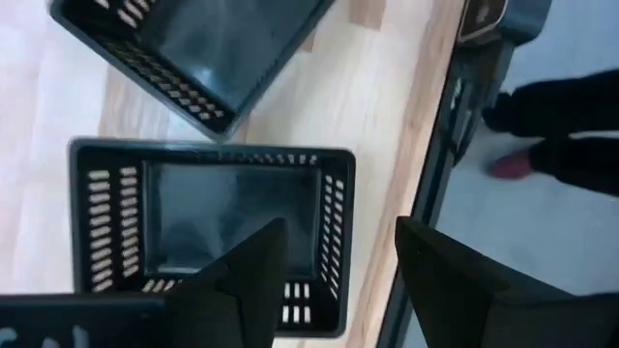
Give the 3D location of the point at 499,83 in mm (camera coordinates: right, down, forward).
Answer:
(115, -58, 190)

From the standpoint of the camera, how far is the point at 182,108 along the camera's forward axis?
0.168 m

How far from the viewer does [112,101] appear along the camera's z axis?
0.216 m

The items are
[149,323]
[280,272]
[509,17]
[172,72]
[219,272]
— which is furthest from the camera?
[172,72]

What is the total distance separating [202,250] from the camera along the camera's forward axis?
230mm

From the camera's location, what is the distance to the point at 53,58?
0.693 ft

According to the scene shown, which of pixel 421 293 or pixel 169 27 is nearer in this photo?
pixel 421 293

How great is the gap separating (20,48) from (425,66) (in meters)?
0.279

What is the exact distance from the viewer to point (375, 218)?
9.32 inches

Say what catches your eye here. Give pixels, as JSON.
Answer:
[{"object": "shoe", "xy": [513, 165]}]

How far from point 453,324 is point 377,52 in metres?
0.196

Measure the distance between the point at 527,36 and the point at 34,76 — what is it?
314 mm

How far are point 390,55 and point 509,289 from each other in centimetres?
19.9

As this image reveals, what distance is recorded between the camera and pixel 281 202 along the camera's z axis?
230mm

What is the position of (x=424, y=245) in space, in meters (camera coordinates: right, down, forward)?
(0.030, 0.018, 0.084)

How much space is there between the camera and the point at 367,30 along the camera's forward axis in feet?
0.726

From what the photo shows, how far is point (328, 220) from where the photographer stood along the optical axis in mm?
209
